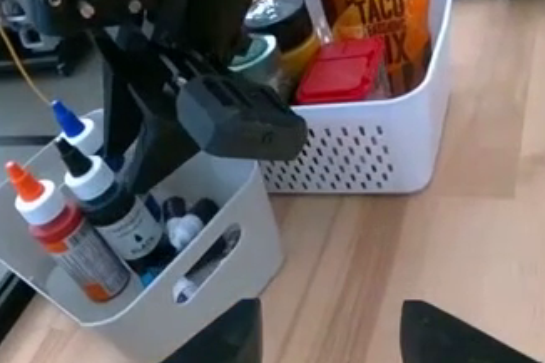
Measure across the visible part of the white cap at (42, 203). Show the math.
Actual size ≈ 2.6 cm
Opposite edges: (23, 218), (58, 191)
Size in pixels = √((58 − 23)² + (218 − 191)²) = 44 px
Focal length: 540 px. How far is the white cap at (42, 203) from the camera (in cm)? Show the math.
Distance = focal length × actual size ÷ size in pixels = 540 × 2.6 ÷ 44 = 31.9 cm
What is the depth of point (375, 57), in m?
0.343
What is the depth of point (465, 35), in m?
0.475
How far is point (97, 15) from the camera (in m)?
0.224
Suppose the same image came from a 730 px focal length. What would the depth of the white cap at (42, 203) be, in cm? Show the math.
Distance = focal length × actual size ÷ size in pixels = 730 × 2.6 ÷ 44 = 43.1 cm
